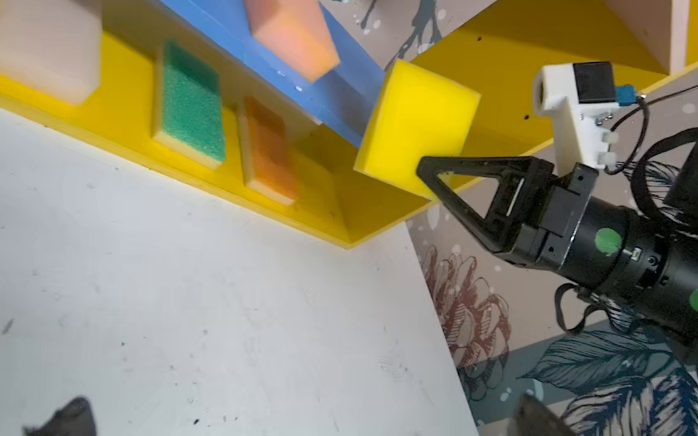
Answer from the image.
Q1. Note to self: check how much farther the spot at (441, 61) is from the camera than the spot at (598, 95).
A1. Looks like 273 millimeters.

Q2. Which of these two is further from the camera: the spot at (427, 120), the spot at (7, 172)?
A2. Probably the spot at (427, 120).

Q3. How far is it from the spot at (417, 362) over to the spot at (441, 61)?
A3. Close to 395 millimeters.

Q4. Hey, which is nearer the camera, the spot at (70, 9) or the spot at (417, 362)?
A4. Should be the spot at (70, 9).

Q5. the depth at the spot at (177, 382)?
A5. About 293 millimeters from the camera.

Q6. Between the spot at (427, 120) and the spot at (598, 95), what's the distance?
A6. Approximately 115 millimeters.

